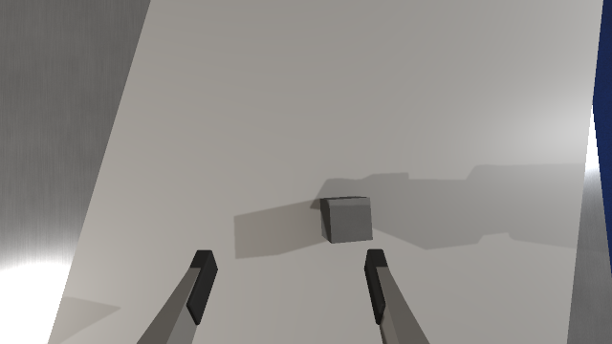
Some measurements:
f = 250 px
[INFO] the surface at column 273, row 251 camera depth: 20.4 cm
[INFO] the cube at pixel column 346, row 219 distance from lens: 18.3 cm
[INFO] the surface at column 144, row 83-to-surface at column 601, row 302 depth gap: 5.6 cm
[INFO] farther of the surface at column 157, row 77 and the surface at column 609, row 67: the surface at column 609, row 67
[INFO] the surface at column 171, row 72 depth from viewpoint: 20.0 cm
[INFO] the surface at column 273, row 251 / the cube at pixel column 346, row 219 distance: 6.6 cm
